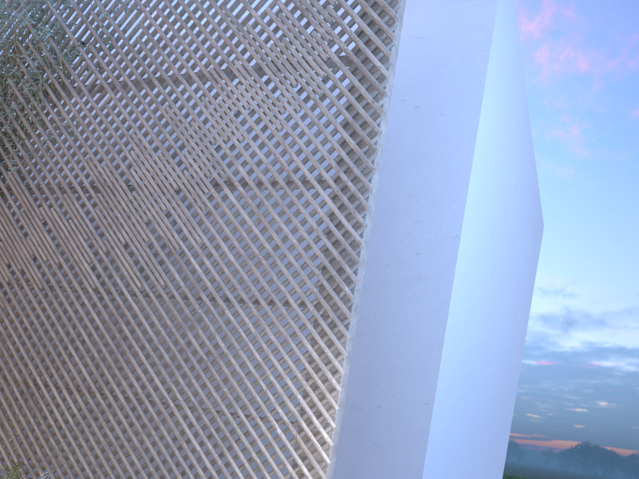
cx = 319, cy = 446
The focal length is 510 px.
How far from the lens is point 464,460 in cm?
530

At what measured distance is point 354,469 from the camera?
4.17 metres

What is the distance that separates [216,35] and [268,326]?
12.0ft

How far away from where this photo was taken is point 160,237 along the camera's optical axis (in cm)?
370

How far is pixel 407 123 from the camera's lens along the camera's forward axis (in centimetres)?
407

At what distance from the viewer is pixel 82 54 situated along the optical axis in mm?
3903

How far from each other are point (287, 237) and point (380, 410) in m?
1.48

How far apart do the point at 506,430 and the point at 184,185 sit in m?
5.96

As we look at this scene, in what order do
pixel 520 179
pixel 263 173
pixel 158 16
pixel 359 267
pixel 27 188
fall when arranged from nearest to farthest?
pixel 359 267, pixel 263 173, pixel 158 16, pixel 27 188, pixel 520 179

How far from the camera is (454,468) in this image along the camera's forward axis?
4.92 meters

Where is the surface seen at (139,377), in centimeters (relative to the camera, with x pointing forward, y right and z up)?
(374, -131, 50)

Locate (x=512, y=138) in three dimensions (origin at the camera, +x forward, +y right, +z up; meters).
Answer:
(5.00, 1.88, 2.99)

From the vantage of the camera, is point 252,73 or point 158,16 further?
point 158,16

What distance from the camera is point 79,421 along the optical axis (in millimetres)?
3851

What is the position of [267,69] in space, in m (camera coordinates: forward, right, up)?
(3.35, -0.34, 2.46)

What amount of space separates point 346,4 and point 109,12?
6.52 ft

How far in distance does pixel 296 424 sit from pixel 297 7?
2668mm

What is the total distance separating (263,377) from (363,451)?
1154 mm

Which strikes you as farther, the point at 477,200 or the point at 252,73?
the point at 477,200

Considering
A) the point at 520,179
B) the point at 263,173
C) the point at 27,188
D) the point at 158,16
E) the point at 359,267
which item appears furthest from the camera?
the point at 520,179

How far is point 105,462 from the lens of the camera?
3.76m

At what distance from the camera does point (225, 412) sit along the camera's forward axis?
341 cm

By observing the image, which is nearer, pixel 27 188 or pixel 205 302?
pixel 205 302
